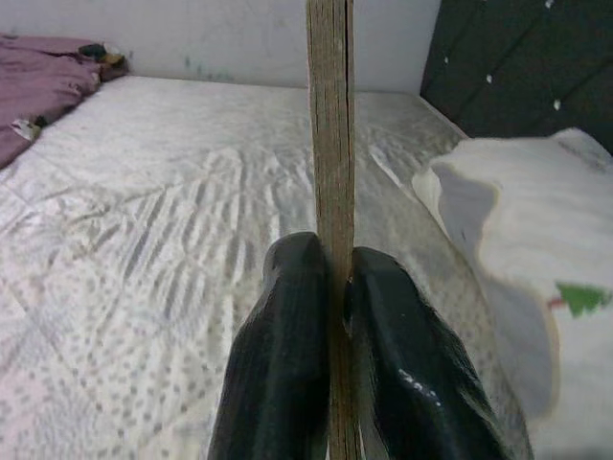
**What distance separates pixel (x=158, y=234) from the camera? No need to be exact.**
24in

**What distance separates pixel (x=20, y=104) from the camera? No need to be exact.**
36in

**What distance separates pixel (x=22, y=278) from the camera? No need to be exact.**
20in

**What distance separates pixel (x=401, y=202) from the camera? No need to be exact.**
30in

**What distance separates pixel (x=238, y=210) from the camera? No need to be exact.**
27in

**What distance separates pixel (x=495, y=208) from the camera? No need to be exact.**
21in

